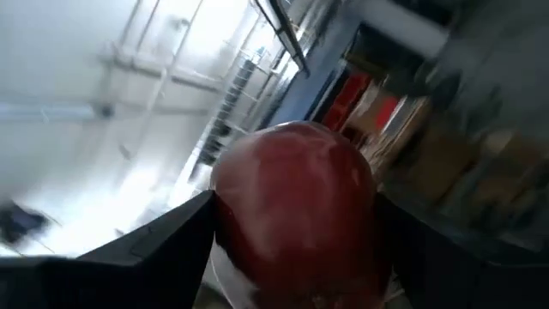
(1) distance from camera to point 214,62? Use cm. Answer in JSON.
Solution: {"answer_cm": 310.5}
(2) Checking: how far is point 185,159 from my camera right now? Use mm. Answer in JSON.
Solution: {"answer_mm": 3476}
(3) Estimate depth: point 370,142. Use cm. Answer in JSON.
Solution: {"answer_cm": 252.7}
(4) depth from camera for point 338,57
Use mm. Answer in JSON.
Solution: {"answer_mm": 4452}
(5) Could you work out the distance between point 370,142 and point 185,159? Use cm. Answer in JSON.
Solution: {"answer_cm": 221.0}
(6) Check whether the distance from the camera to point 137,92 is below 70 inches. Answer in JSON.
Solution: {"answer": false}
